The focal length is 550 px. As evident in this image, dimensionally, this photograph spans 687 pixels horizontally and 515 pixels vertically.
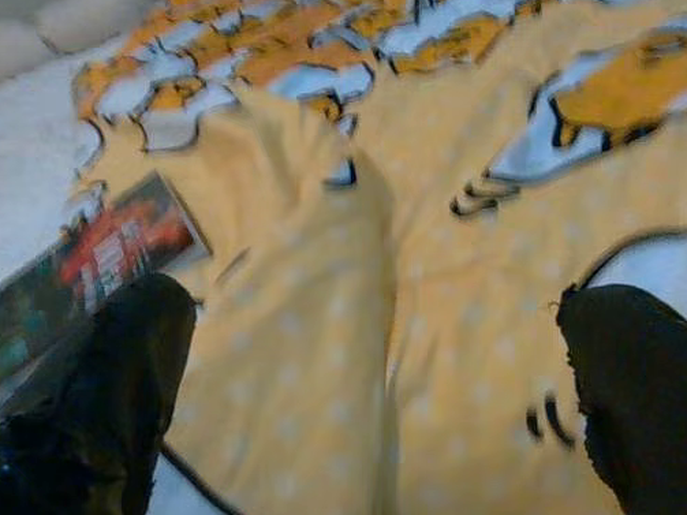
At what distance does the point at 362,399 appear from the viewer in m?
0.263

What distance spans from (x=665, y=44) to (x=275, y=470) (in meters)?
0.395

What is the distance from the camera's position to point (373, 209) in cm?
34.4

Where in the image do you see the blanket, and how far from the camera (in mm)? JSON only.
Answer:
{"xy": [477, 282], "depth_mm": 295}

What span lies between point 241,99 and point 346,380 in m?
0.320

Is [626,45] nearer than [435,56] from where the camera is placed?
Yes

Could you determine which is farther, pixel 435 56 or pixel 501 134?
pixel 435 56

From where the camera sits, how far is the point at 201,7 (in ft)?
3.672

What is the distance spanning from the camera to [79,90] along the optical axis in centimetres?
73.6

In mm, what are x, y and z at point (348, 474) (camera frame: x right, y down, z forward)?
(2, 98, 249)

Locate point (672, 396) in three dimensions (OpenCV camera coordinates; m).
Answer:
(0.043, 0.018, 0.072)

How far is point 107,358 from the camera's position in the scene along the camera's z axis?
0.072m

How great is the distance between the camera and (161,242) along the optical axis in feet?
1.265

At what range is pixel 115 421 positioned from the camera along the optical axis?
67mm

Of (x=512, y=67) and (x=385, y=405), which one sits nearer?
(x=385, y=405)

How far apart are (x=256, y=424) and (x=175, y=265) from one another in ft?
0.477

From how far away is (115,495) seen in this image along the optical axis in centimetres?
6.6

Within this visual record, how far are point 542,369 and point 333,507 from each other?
11.4cm
